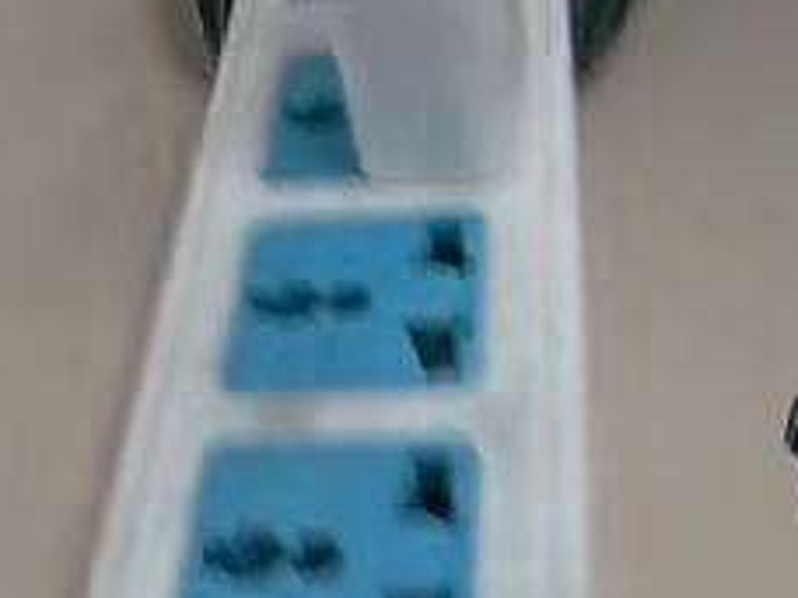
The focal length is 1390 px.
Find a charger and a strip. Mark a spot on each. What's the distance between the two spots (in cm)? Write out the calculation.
Charger: at (414, 5), depth ≈ 17.6 cm
Strip: at (358, 543), depth ≈ 15.7 cm
Gap in the image plane ≈ 6.7 cm
Depth gap = 17.6 − 15.7 = 1.9 cm
Straight-line distance = √(gap in the image plane² + depth gap²) = √(6.7² + 1.9²) = 7.0 cm
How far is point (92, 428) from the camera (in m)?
0.227
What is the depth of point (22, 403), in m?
0.233
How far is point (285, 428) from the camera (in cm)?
17.2
